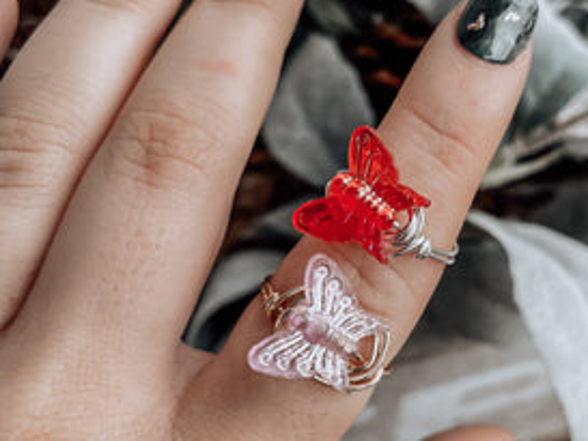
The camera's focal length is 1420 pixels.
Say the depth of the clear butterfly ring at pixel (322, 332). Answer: 17.4 cm
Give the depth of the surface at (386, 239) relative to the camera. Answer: 17.7 cm
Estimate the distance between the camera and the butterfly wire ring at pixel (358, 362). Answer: 17.9 cm
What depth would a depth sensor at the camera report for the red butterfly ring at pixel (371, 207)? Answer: 17.4 cm
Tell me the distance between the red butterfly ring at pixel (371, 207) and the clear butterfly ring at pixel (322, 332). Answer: 1.6 cm
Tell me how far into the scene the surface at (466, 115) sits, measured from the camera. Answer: 18.5 cm
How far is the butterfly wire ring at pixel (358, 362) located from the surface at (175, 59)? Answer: 5.0 cm
